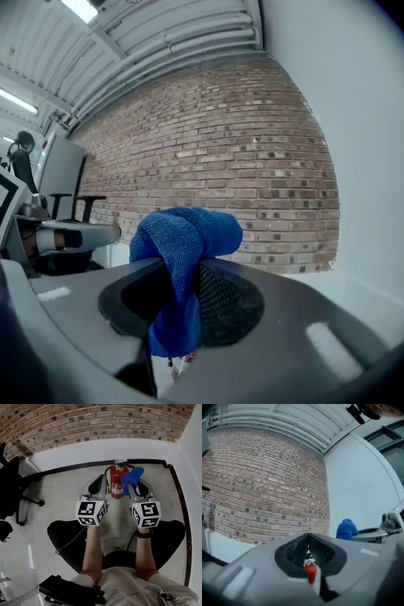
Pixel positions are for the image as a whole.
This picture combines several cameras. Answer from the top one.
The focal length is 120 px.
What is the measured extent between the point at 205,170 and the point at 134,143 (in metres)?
0.716

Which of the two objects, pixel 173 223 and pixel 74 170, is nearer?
pixel 173 223

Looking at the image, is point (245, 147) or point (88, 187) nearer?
point (245, 147)

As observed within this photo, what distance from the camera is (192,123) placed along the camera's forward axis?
30.03 inches

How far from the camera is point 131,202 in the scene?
806mm

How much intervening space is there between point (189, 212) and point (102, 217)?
1.188 metres

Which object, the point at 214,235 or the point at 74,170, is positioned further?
the point at 74,170

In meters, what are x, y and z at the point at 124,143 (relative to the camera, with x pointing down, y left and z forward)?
(-0.562, 0.733, 0.921)

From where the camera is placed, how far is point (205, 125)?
73.7cm

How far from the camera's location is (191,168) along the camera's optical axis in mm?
720

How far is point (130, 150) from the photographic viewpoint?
88.3 cm

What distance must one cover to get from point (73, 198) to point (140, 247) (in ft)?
6.033

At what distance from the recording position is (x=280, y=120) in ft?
2.025

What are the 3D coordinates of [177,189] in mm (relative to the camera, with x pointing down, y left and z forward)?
(-82, 154, 727)

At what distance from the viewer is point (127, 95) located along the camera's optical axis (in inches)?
42.89

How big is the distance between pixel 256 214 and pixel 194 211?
579mm

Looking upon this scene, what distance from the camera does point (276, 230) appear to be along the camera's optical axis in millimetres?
567
